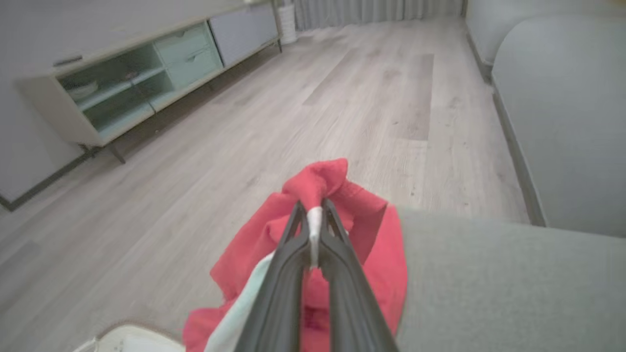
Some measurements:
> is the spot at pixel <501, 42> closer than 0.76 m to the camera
Nope
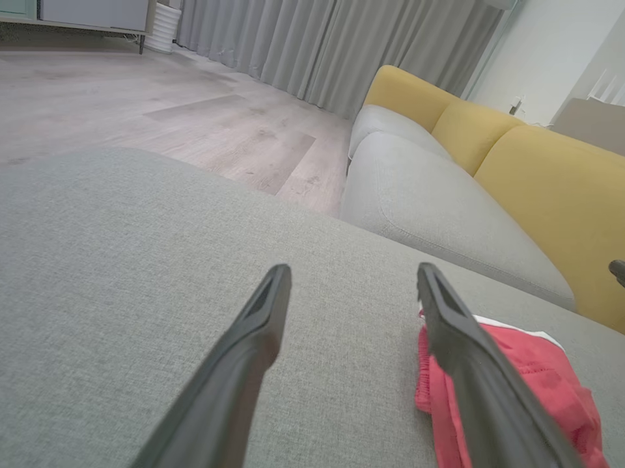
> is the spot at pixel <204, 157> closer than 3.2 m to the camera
Yep
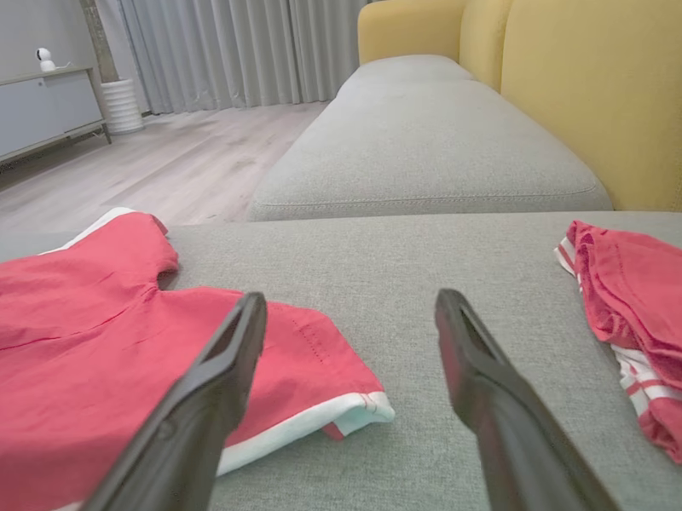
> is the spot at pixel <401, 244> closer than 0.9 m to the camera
Yep
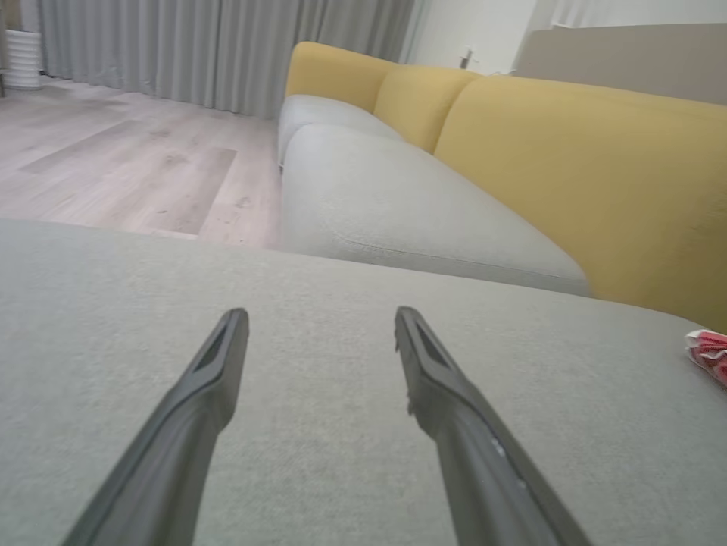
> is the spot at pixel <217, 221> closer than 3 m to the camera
Yep
